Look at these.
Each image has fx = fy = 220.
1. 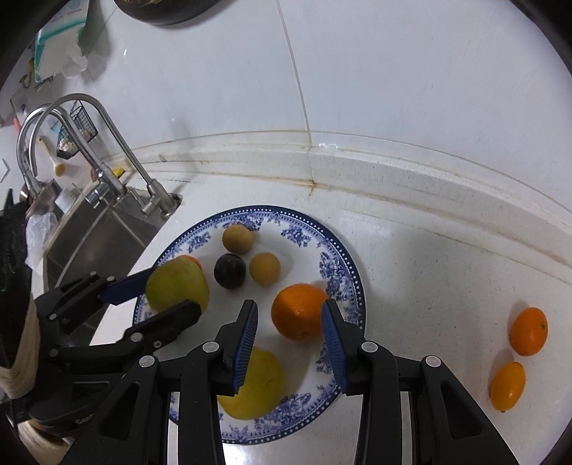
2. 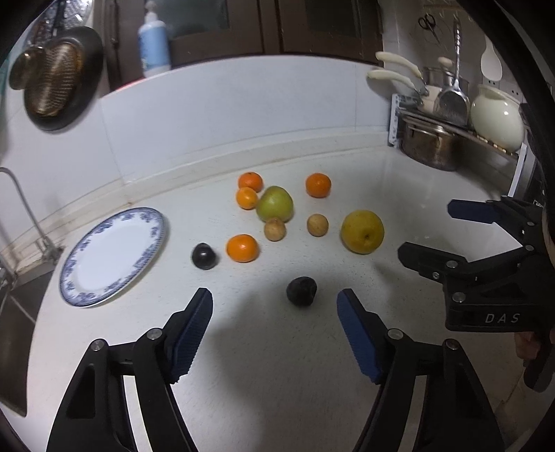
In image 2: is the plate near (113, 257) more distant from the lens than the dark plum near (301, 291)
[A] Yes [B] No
[A] Yes
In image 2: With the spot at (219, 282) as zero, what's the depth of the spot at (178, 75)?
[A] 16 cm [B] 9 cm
[B] 9 cm
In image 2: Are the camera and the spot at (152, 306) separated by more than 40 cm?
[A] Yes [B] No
[B] No
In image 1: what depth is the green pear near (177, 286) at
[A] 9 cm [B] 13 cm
[B] 13 cm
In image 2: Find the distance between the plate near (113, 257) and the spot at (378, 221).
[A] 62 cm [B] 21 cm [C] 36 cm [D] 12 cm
[C] 36 cm
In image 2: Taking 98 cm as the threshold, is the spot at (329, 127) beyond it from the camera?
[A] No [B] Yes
[A] No
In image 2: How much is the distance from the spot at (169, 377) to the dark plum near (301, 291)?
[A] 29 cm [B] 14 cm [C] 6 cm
[B] 14 cm
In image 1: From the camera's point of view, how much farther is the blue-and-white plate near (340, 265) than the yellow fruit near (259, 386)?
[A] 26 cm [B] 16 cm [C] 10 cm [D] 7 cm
[D] 7 cm
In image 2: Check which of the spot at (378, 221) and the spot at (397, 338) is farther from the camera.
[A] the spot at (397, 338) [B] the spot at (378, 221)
[B] the spot at (378, 221)
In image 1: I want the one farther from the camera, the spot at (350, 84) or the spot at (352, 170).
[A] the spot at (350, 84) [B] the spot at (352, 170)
[B] the spot at (352, 170)
